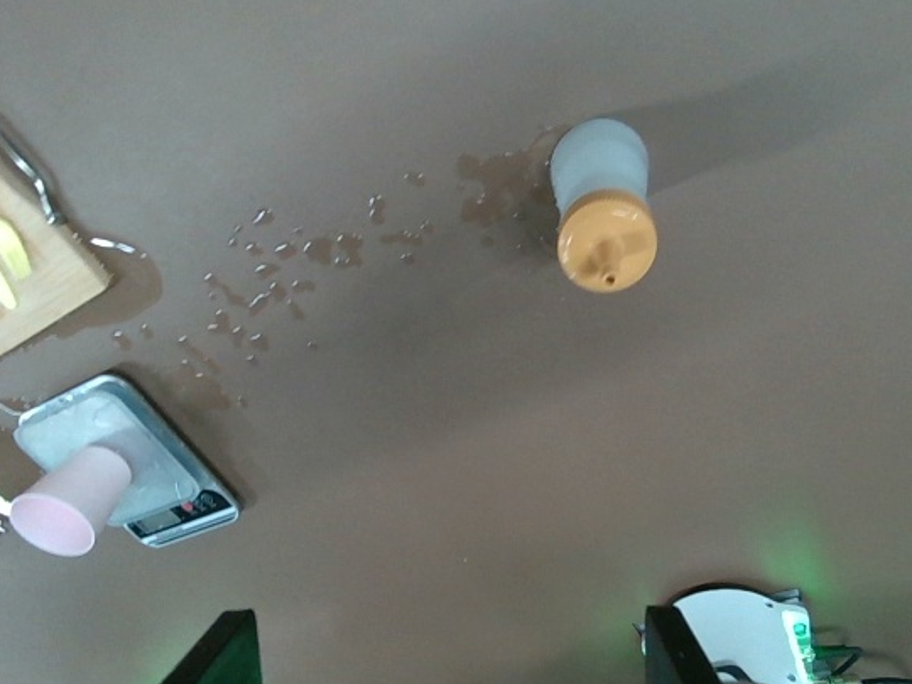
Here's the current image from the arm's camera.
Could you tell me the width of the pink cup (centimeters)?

approx. 6.5 centimetres

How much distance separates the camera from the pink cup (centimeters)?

approx. 57.0 centimetres

